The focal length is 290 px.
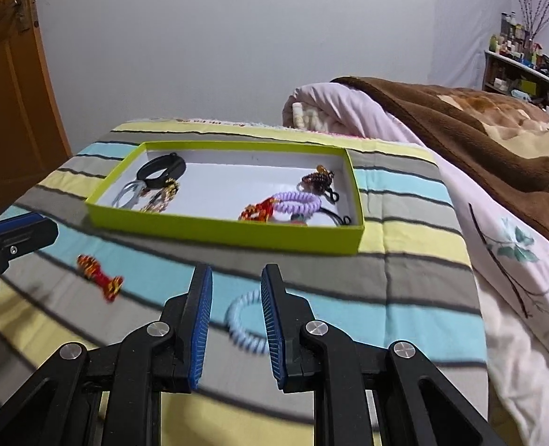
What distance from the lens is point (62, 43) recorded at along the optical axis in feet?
2.781

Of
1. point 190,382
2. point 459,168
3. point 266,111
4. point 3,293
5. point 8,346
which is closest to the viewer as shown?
point 190,382

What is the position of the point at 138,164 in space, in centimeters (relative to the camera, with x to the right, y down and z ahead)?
(-18.3, -7.8, 35.8)

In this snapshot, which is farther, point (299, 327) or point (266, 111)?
point (266, 111)

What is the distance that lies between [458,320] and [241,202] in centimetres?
24.7

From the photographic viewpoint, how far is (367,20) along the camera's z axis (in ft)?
3.881

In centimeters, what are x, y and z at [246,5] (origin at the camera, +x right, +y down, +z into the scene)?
(-9.3, -95.5, 101.2)

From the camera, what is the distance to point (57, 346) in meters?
0.168

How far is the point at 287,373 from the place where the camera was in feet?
0.228

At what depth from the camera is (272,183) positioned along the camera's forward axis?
1.114ft

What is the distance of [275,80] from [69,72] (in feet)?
3.302

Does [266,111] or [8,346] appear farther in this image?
[266,111]

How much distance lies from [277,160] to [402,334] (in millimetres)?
256

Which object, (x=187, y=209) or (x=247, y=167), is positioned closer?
(x=187, y=209)

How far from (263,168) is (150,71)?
1.083 meters

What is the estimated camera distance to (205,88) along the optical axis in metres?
1.217

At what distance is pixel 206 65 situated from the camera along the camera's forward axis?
1.147 m

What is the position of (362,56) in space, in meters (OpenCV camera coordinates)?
(0.500, -0.867, 1.310)

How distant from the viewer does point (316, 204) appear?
0.281 m

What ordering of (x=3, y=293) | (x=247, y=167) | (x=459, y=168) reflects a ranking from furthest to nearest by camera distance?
(x=459, y=168) → (x=247, y=167) → (x=3, y=293)

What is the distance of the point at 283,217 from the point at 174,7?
118.5 centimetres

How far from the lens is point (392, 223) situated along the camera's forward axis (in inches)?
11.22

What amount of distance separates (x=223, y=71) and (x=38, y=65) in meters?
0.814
